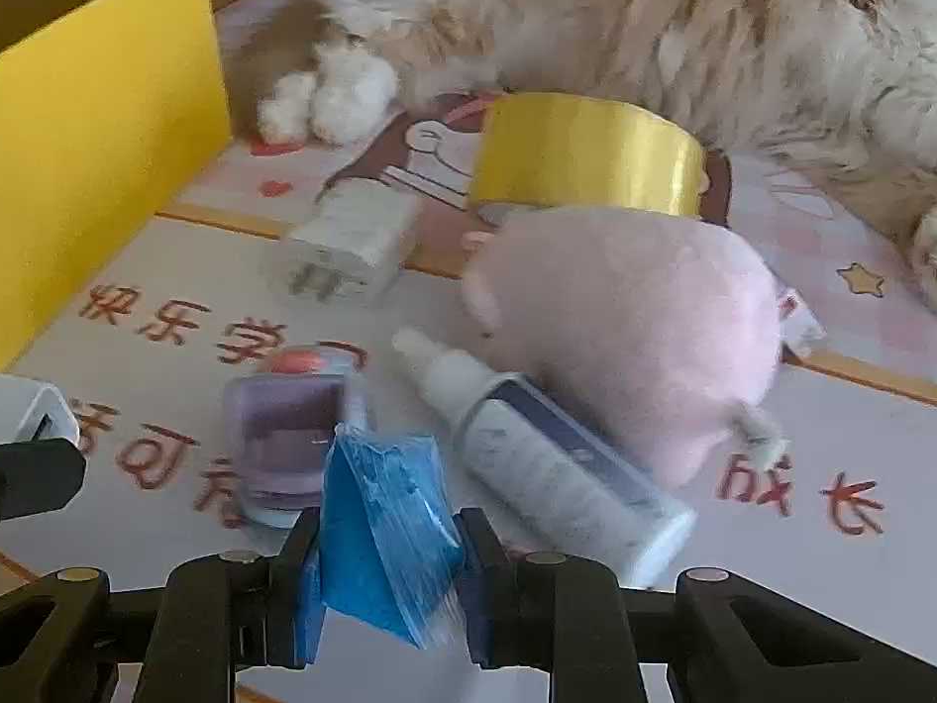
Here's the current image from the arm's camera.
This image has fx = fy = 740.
Query: What is the length of the crumpled blue packet at (381, 539) at its widest or tallest, whichever is longer (centimeters)? Just the number.
Result: 3.1
Query: How wide do my fingers need to spread to hold the crumpled blue packet at (381, 539) (centimeters)? Just the number.
Result: 2.2
Query: Which is closer to the camera if you compare the crumpled blue packet at (381, 539) and the white dropper bottle at (545, 454)?
Result: crumpled blue packet
